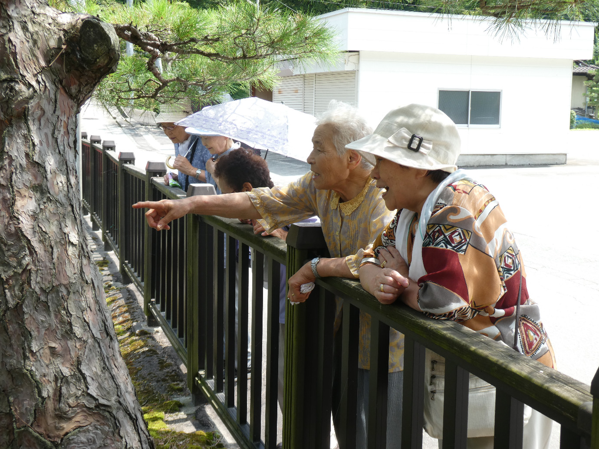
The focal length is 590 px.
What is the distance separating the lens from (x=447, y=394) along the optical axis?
1393 millimetres

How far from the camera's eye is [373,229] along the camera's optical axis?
7.64 feet

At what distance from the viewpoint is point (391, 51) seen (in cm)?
1792

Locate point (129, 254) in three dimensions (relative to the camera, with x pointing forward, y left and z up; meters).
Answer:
(5.80, 1.68, -0.30)

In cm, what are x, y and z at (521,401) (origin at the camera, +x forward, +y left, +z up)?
(118, -45, -36)

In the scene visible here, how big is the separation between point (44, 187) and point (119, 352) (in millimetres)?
743

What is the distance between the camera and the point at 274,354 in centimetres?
247

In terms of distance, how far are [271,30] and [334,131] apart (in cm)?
283

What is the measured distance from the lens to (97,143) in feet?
29.2

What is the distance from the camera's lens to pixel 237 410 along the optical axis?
2.79 meters

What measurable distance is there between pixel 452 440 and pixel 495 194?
470 inches

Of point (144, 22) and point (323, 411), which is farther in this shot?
point (144, 22)

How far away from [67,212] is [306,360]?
1.05 m

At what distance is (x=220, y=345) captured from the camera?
10.2 ft

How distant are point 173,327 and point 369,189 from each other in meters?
2.18

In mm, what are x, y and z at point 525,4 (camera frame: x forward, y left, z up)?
(2686, -1030, 1003)

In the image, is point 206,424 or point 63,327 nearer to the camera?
point 63,327

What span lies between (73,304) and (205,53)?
11.1 ft

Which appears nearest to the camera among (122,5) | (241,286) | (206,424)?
(241,286)

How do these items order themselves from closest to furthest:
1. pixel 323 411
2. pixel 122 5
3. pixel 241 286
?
pixel 323 411 < pixel 241 286 < pixel 122 5

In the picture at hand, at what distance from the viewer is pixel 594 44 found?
2486 cm

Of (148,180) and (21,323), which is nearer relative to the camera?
(21,323)

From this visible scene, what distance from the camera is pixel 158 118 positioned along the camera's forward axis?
2566 centimetres
